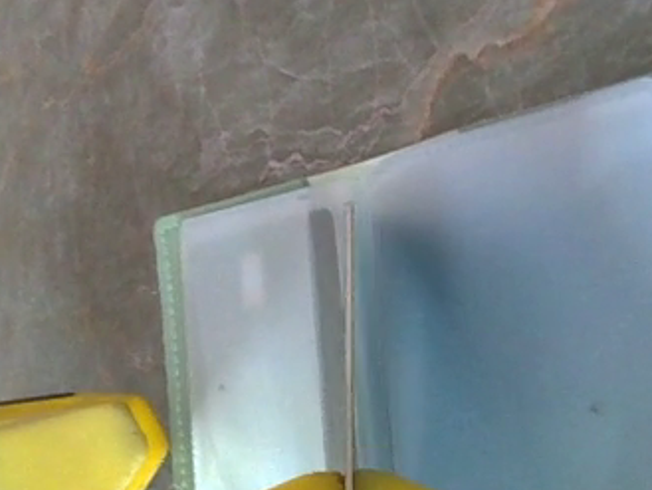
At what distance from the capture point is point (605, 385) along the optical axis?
9.2 centimetres

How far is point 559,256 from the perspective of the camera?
97 millimetres

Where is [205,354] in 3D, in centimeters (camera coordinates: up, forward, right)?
(-2.4, 17.3, -2.6)

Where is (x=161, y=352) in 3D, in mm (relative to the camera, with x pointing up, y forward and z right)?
(-29, 216, -45)

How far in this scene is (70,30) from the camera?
10.93 inches

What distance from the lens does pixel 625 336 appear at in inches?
3.54

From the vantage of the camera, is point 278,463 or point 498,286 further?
point 278,463

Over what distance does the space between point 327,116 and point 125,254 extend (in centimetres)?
10.6

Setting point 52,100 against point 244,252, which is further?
point 52,100

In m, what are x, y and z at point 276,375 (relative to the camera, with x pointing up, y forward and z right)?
(-0.025, 0.150, -0.009)

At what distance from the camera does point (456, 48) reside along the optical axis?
0.414 ft

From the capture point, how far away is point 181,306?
0.19 metres

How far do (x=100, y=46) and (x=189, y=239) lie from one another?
0.11 m

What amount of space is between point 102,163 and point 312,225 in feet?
0.43

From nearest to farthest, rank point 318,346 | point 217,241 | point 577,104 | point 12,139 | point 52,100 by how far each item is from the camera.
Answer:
point 577,104 → point 318,346 → point 217,241 → point 52,100 → point 12,139

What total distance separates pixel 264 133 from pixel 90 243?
11.1cm

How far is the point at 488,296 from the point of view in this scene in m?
0.11

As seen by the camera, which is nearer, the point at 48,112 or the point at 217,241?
the point at 217,241

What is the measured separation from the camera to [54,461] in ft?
0.54

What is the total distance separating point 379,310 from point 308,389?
26mm

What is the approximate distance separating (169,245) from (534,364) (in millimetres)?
112

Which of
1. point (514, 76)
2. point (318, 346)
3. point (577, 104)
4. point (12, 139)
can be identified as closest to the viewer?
point (577, 104)

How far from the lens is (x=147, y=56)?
0.22 m
